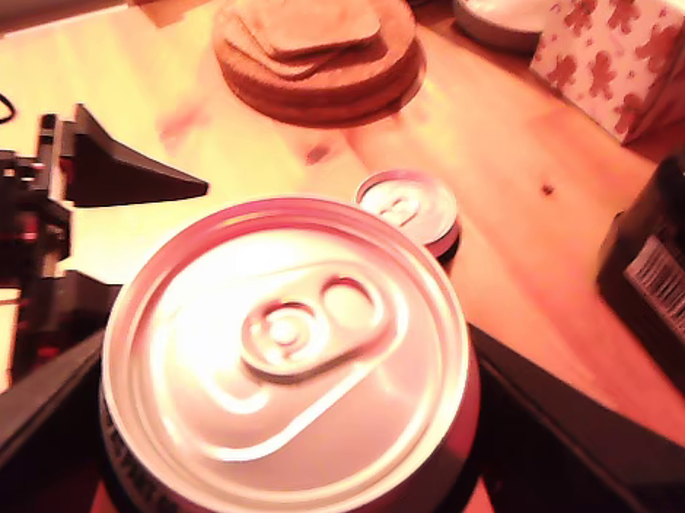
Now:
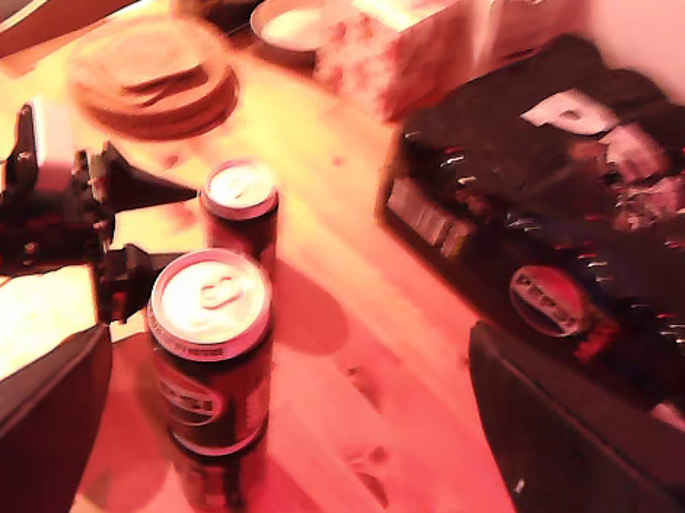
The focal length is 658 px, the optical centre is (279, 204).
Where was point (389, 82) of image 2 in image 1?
[649, 88]
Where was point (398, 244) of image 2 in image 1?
[627, 331]
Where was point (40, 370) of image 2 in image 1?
on the gripper
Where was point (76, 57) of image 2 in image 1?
[229, 9]
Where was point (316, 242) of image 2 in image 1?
[499, 304]
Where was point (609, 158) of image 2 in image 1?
out of view
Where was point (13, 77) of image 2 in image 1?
[159, 26]
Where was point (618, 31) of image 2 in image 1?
out of view
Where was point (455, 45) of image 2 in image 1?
out of view
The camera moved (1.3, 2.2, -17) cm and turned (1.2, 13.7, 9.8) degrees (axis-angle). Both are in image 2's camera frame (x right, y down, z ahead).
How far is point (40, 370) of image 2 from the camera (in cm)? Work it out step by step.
Same point in image 1: it moves with the camera, so can't triangulate
Depth by eye ≈ 10.6 cm
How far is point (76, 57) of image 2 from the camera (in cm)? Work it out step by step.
Same point in image 1: (229, 9)
Lens distortion: small
Corrected for the turn = (229, 9) rotated by (-1.2, -13.7, -9.8) degrees = (32, 39)
Shift in x = 32 - 76 = -44 px
Pixels from centre = 32 - 279 = -247 px
Depth = (focal length × move right - pixels from centre × move ahead) / shift = (658 × 1.3 - (-247) × (-17)) / (-44) = (855.4 - 4199) / (-44) = -3343.6 / (-44) = 76.0 cm
